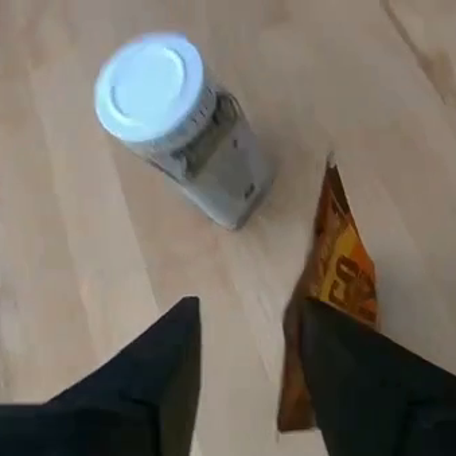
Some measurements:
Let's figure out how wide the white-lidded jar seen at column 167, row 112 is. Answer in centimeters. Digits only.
3.8
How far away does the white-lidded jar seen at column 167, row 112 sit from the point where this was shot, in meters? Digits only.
0.153
